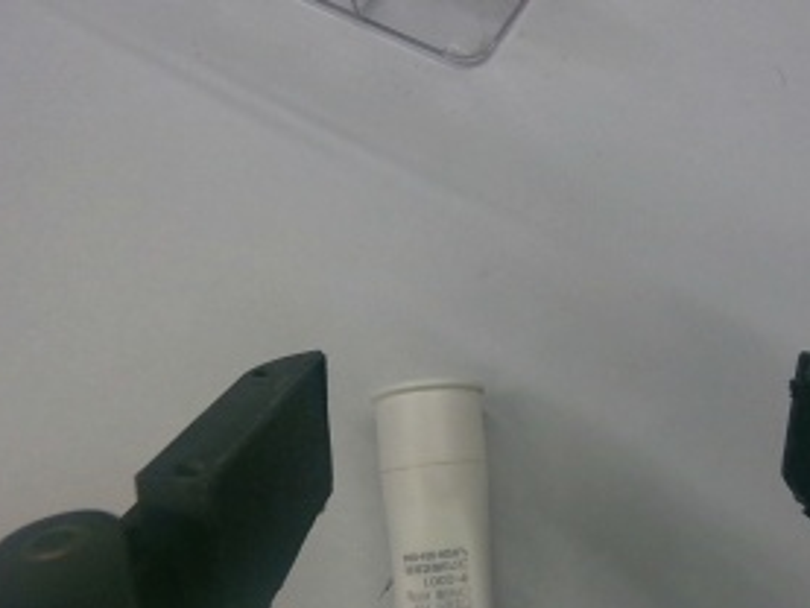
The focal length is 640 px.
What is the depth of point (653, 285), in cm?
16.6
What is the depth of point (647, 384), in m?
0.159
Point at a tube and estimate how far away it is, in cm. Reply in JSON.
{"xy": [431, 527], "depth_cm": 13.4}
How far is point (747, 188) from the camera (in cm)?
17.1
